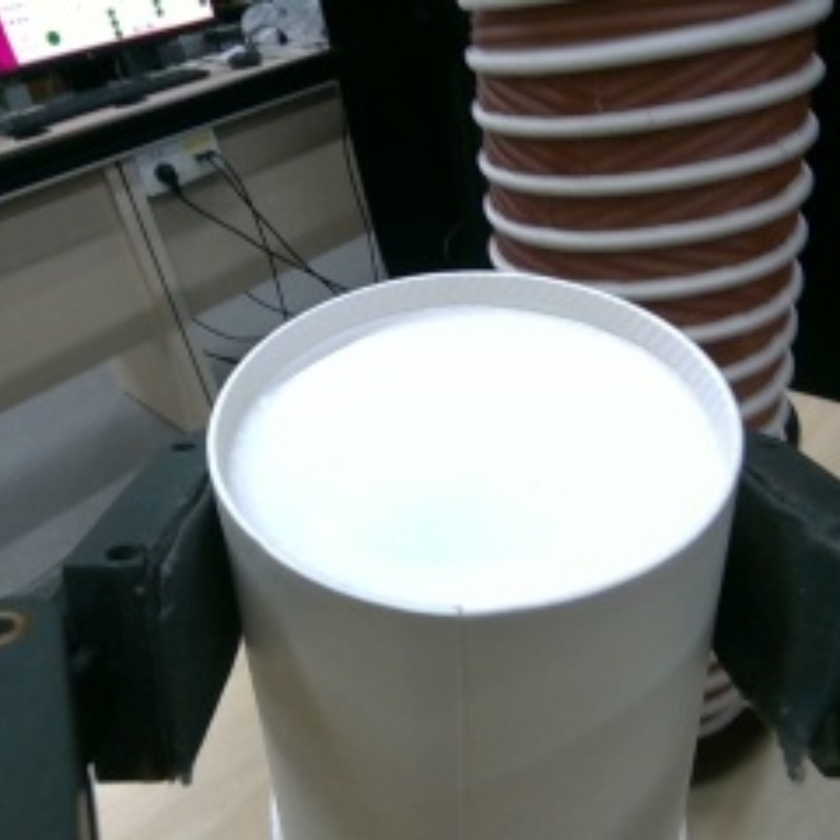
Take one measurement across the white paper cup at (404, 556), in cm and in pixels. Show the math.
Actual size ≈ 4.8 cm
Endpoints: (232, 556), (722, 556)
Apparent size = 722 - 232 = 490 px
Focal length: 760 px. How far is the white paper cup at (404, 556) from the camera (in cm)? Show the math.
Distance = focal length * actual size / apparent size = 760 * 4.8 / 490 = 7.4 cm
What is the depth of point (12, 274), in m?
1.35
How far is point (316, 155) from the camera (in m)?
1.67
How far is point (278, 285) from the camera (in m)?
1.65
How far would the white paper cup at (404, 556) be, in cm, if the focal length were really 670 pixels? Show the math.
Distance = focal length * actual size / apparent size = 670 * 4.8 / 490 = 6.6 cm
